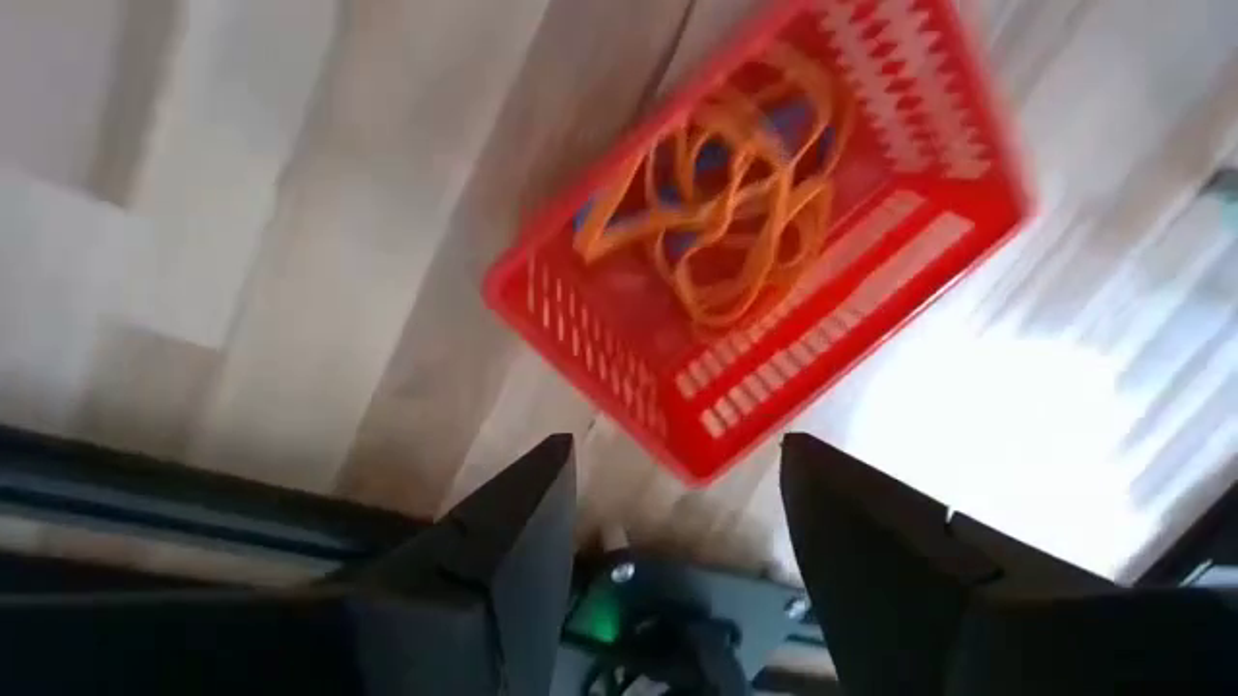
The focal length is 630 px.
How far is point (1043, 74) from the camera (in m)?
0.268
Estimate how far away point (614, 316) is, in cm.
25.8
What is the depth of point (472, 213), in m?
0.229
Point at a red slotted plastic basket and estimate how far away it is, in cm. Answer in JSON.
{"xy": [703, 395], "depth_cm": 25.7}
